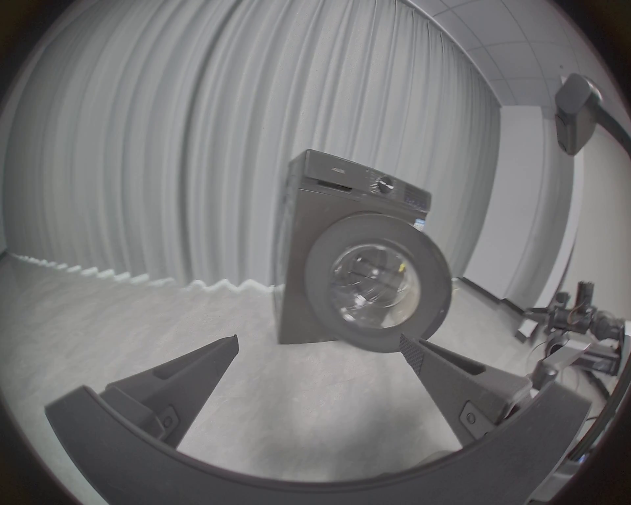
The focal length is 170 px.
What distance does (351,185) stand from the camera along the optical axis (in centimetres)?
53.5

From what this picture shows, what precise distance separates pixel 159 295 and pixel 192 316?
1.058 feet

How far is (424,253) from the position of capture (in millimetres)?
413

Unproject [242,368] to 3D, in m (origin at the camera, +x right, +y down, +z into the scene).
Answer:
(-0.307, 0.494, 0.610)

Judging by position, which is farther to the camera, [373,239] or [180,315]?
[180,315]

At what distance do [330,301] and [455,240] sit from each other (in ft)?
6.650

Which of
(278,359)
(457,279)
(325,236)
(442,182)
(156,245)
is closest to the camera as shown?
(325,236)

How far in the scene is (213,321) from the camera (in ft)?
2.632

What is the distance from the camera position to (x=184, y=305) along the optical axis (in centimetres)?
83.5

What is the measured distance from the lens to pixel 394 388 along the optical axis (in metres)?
0.618

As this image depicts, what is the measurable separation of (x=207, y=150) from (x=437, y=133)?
1762mm

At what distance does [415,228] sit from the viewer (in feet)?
1.348

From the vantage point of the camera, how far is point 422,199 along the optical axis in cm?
64.9

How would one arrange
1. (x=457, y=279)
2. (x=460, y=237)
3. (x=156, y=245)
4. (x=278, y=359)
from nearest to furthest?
(x=278, y=359), (x=156, y=245), (x=460, y=237), (x=457, y=279)

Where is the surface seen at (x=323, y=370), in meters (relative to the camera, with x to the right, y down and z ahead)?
(0.044, 0.540, 0.685)

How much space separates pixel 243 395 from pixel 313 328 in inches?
16.53

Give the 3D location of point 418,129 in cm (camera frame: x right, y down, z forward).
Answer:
(83.7, -98.8, 105.3)

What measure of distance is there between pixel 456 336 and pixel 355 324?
1.081 metres

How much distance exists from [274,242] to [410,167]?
47.45 inches

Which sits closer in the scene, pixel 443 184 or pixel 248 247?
pixel 248 247

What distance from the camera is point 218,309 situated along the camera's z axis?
894 mm

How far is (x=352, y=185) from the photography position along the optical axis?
1.758 ft

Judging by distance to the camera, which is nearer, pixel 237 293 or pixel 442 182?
pixel 237 293
